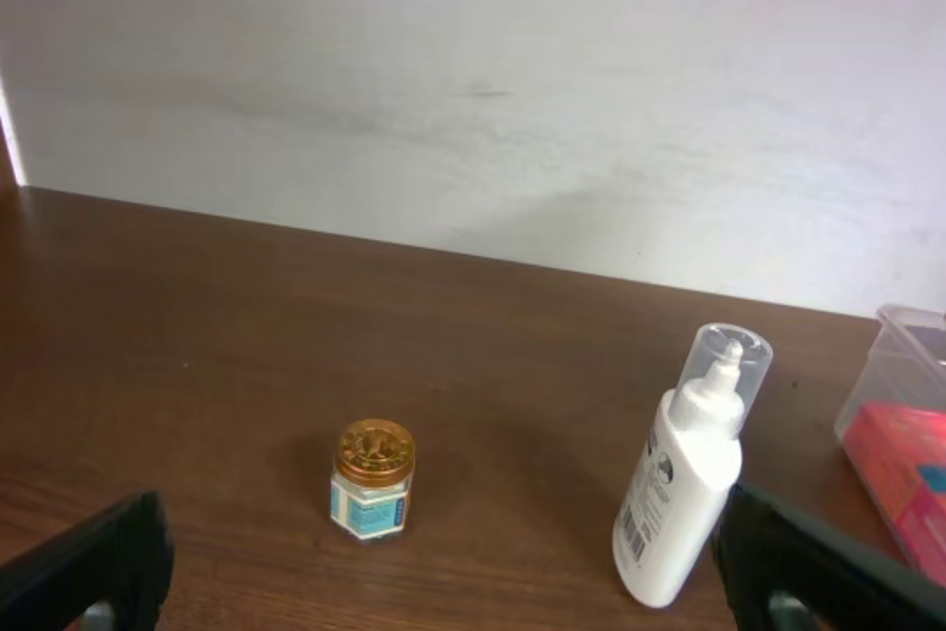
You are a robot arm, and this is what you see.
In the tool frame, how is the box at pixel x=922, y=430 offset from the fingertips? right: 28.2 cm, down: 13.7 cm and forward: 20.2 cm
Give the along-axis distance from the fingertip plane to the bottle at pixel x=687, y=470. 11.0 cm
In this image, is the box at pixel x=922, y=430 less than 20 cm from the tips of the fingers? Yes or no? no
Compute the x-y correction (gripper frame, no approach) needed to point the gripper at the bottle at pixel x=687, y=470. right: 9.8 cm and down: 8.6 cm
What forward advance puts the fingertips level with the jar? 13.7 cm
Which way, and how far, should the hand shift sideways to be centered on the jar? left: 3.6 cm
